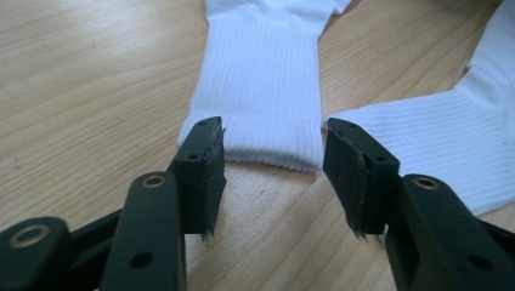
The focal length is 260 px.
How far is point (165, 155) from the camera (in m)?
0.128
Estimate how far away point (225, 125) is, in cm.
12.2
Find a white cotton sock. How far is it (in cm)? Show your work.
Position in the image: (258, 89)
Endpoints: (203, 66), (318, 84)
Apparent span = sqrt((318 - 203)**2 + (84 - 66)**2) = 116 px
Actual span ~ 6.7 cm
Depth = focal length * actual span / apparent span = 260 * 6.7 / 116 = 15.0 cm
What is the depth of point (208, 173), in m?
0.079
